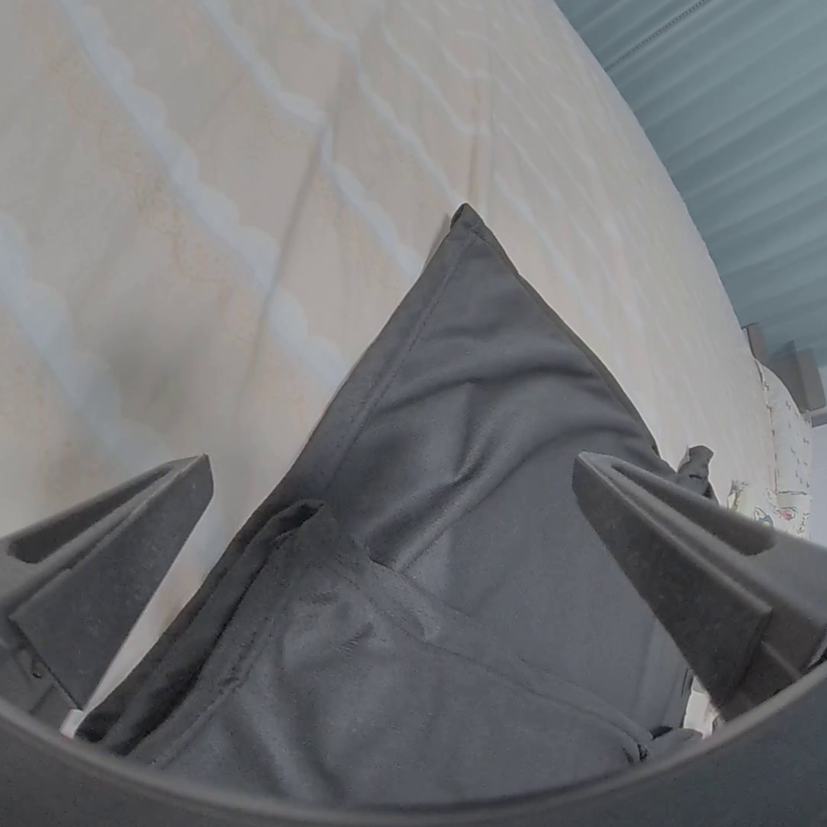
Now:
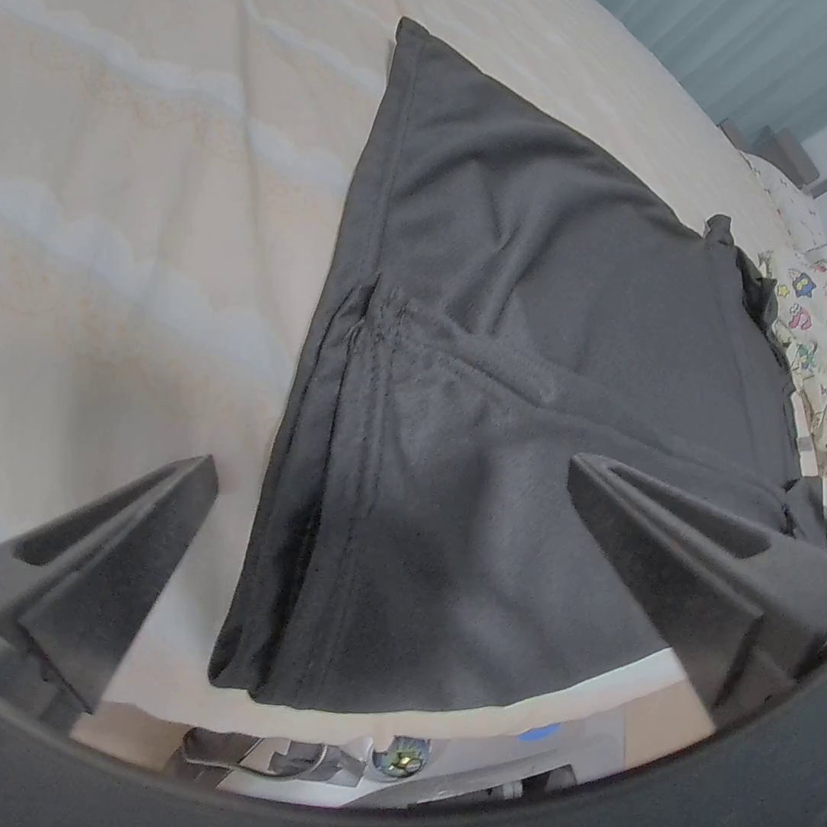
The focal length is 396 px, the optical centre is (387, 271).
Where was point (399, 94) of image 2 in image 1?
[427, 292]
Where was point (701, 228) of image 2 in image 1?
[678, 460]
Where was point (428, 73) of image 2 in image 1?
[465, 273]
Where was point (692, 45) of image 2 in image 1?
[746, 245]
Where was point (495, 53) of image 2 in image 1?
[546, 244]
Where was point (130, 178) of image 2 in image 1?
[142, 327]
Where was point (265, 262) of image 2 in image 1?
[233, 450]
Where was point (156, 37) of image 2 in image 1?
[222, 161]
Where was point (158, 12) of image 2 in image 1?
[235, 128]
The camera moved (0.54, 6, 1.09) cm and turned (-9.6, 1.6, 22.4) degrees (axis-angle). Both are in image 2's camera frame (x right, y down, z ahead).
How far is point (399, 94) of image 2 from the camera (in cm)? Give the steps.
Match in image 1: (427, 292)
Lens distortion: too large to triangulate
Depth by eye ≈ 19.1 cm
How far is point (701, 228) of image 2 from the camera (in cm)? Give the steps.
Match in image 1: (678, 460)
Lens distortion: too large to triangulate
Depth by eye ≈ 38.8 cm
